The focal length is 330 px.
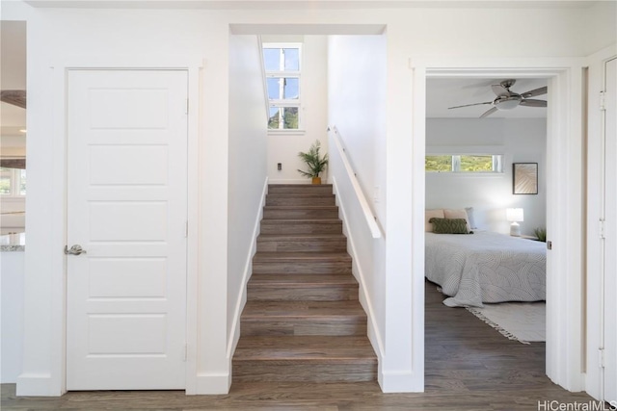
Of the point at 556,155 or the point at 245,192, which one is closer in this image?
the point at 556,155

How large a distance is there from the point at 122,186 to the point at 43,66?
3.01 feet

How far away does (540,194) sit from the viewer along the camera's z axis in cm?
629

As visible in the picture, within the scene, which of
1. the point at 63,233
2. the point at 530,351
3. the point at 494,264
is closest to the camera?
the point at 63,233

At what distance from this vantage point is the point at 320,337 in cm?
250

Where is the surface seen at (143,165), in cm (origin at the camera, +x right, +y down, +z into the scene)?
(-107, -26, 213)

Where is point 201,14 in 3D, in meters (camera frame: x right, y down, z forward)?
(-0.69, -1.23, 2.12)

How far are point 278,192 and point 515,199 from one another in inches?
185

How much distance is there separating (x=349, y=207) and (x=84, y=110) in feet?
7.84

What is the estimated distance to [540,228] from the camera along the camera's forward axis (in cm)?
627

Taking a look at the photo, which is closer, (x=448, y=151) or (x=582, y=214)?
(x=582, y=214)

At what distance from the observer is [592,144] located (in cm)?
209

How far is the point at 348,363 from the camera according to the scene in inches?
87.1

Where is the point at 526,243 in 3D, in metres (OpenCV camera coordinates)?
(2.95, 0.51, 4.45)

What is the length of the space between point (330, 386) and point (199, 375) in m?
0.85

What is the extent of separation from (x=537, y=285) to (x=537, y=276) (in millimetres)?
98

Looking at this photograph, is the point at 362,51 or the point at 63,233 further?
the point at 362,51

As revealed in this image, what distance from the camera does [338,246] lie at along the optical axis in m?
3.38

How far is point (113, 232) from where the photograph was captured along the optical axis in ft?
6.99

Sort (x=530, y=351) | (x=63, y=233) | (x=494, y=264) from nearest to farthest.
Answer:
(x=63, y=233) < (x=530, y=351) < (x=494, y=264)

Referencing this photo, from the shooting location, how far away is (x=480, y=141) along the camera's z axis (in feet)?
20.2

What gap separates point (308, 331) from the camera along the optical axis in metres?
2.52

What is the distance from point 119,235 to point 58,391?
105cm
